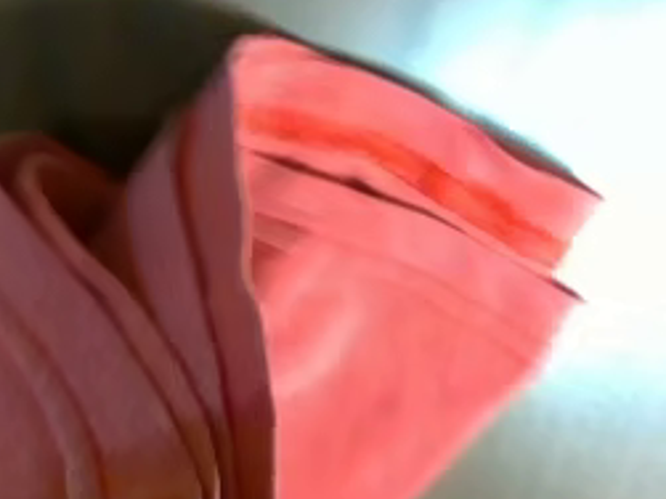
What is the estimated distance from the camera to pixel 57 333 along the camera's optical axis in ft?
0.47

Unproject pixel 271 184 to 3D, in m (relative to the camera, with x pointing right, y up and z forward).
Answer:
(-0.014, 0.014, 0.191)

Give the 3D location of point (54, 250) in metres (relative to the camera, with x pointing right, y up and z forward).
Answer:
(-0.049, 0.000, 0.147)

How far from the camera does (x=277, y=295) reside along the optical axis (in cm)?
19.6

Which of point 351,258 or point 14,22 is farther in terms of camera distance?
point 351,258

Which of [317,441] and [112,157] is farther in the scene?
[317,441]

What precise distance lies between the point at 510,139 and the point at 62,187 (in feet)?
0.33

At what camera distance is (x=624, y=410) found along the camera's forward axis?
0.25 meters

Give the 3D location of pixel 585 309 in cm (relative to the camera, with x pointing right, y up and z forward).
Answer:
(6.0, -1.5, 22.8)

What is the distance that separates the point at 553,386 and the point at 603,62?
0.279 feet

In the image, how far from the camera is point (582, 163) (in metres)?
0.21

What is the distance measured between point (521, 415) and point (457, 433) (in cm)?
2.1

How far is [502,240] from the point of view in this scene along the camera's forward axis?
0.21 meters

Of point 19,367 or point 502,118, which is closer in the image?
point 19,367

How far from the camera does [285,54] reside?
179 mm

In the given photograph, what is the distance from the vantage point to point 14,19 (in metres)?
0.17

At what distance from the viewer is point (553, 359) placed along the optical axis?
23.3 centimetres

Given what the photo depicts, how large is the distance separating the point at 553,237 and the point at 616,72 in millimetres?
39

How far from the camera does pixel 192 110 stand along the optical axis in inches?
6.64

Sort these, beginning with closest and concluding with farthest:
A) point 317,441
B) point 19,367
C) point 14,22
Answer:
1. point 19,367
2. point 14,22
3. point 317,441

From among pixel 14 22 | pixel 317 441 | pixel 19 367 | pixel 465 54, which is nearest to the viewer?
pixel 19 367

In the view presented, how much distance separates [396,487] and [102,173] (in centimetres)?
11.4
